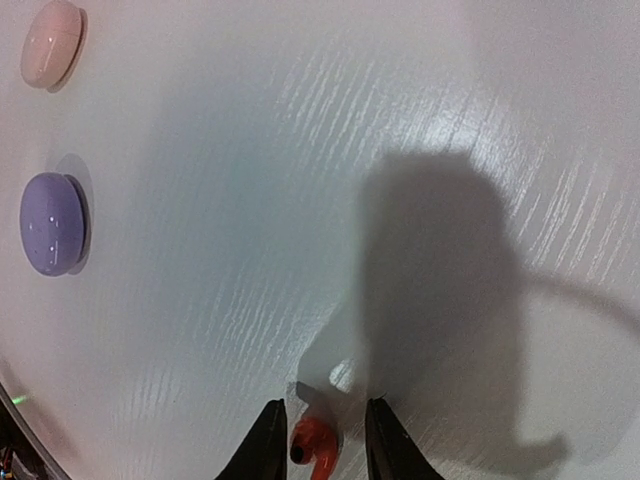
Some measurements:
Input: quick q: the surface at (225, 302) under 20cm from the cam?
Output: Yep
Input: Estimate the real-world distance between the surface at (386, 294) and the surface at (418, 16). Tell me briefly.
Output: Around 7.6cm.
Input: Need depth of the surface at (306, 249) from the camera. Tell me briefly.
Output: 9.5cm from the camera.
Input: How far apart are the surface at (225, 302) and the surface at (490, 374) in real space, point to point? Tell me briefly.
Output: About 8.4cm.
